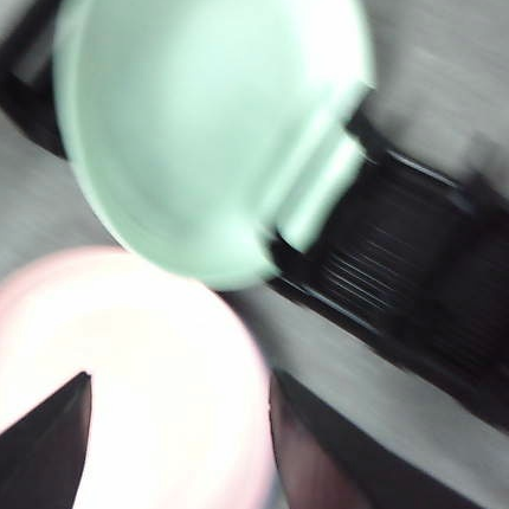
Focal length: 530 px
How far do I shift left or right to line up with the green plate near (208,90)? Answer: Something like 0.7 in right.
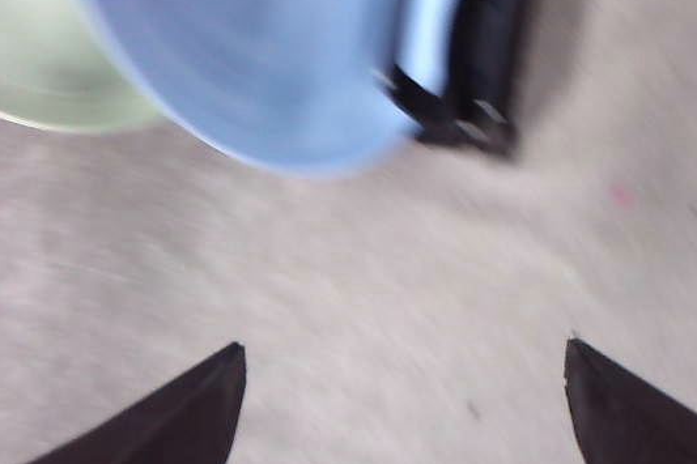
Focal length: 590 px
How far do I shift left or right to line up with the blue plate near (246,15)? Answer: Something like 3.1 in left.
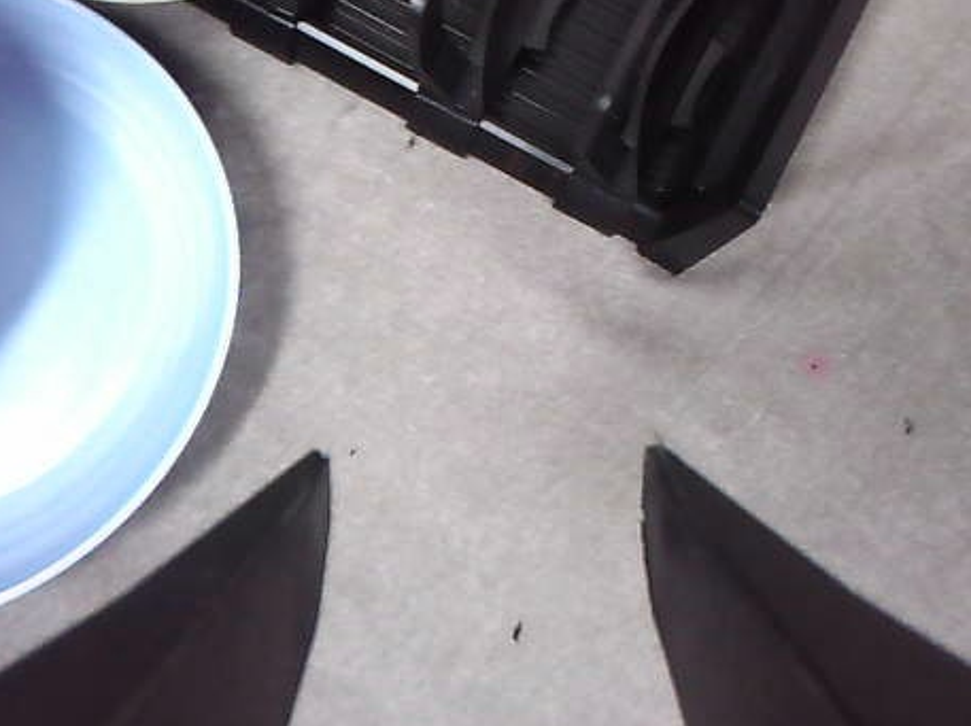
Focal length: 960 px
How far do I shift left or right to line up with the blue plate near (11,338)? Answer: Something like 5.9 in left.
